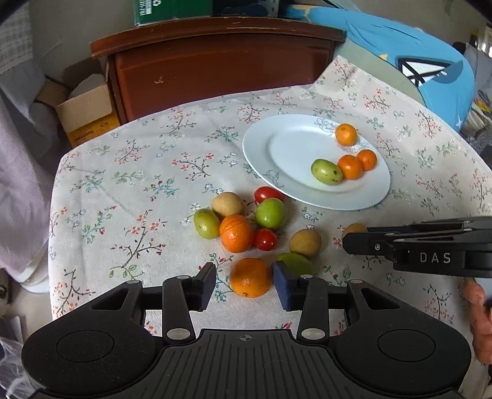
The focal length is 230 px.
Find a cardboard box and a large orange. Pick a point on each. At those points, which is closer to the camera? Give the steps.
Cardboard box: pixel (88, 115), depth ~ 36.4 cm
Large orange: pixel (250, 277), depth ~ 16.2 cm
Depths: 16.2 < 36.4
Closer to the camera: large orange
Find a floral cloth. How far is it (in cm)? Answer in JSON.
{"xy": [128, 191], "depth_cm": 24.4}
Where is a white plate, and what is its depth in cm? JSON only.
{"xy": [282, 146], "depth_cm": 30.1}
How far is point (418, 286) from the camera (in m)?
0.174
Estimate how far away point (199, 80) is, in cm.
33.5
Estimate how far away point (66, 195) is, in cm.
23.3
